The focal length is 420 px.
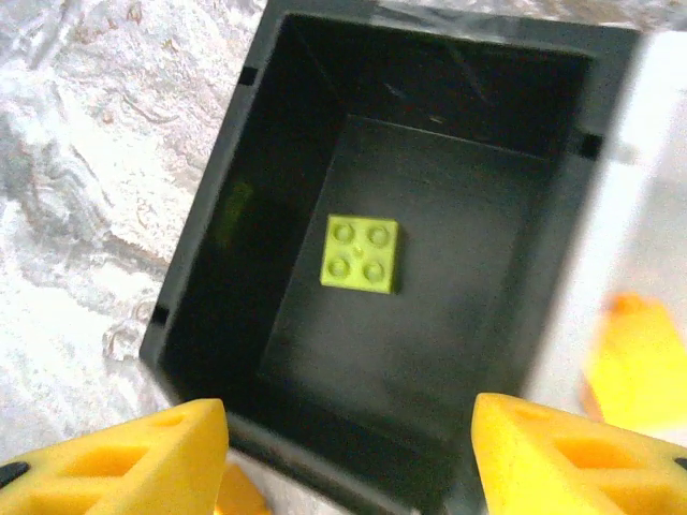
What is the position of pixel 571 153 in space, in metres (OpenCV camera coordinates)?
(0.062, -0.028, 0.113)

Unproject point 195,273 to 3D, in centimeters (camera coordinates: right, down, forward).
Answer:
(-5.2, 0.5, 14.7)

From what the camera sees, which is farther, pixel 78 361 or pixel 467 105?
pixel 78 361

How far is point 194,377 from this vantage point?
16.6cm

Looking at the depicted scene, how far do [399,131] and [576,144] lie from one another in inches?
4.20

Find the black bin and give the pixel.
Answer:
(215, 268)

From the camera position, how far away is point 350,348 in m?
0.203

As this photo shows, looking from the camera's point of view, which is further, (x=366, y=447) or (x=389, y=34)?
(x=366, y=447)

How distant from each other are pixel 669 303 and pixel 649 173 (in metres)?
0.087

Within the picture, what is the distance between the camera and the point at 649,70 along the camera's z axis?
11.0cm

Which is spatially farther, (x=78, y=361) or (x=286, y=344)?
(x=78, y=361)

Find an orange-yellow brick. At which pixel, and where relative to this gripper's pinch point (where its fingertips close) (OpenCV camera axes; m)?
(633,354), offset (0.095, -0.003, 0.045)

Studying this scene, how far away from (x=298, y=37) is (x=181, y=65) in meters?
0.139

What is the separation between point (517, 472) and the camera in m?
0.071

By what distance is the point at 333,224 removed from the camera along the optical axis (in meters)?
0.190

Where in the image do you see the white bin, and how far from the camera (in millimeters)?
[655, 140], 108 millimeters

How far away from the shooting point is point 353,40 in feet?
0.478

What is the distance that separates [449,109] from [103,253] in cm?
21.8

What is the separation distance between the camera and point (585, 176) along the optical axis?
0.366ft

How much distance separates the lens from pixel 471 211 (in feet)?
0.636
